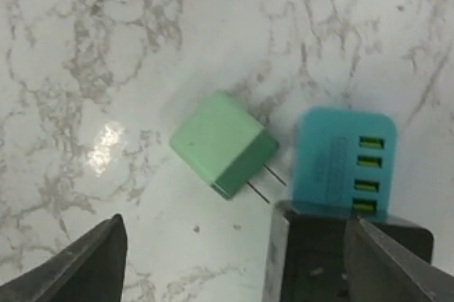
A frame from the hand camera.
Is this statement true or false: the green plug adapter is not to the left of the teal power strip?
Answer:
False
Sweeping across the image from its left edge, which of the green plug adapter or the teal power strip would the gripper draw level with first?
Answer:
The green plug adapter
